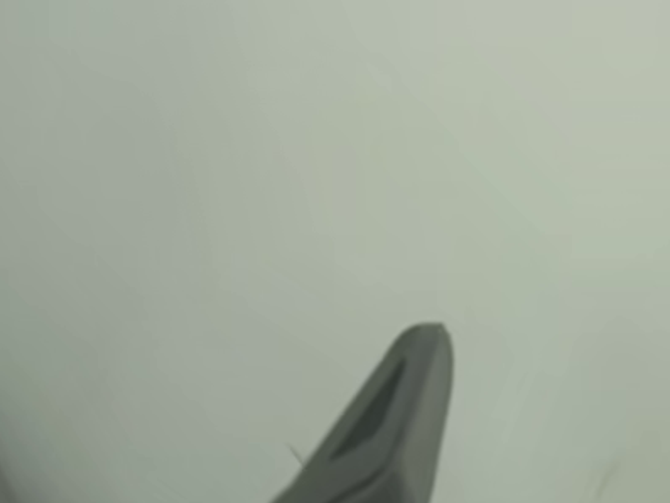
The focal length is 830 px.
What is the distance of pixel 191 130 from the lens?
0.648 metres

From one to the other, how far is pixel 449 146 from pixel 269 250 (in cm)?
17.5

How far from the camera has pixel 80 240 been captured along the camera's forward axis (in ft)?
2.444

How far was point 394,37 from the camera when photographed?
0.543 m

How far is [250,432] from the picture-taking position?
75.4cm

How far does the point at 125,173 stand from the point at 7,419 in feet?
1.073

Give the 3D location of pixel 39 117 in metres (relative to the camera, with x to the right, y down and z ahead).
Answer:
(-0.210, -0.098, 0.709)

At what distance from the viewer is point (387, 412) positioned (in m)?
0.095

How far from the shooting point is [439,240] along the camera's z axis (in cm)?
58.7

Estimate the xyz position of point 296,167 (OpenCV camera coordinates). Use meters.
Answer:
(-0.023, -0.058, 0.618)

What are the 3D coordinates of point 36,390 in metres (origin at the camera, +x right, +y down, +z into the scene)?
(-0.261, 0.128, 0.849)

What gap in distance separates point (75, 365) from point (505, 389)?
397 mm

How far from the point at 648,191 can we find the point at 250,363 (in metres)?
0.363

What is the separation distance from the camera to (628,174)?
0.500m

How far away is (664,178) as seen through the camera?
49.0 cm

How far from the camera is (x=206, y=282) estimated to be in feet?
2.309

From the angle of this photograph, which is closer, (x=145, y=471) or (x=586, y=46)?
(x=586, y=46)

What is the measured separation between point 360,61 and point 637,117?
182 millimetres

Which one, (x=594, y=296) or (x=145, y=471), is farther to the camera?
(x=145, y=471)

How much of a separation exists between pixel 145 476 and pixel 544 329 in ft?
1.438

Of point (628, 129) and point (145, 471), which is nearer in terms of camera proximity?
point (628, 129)
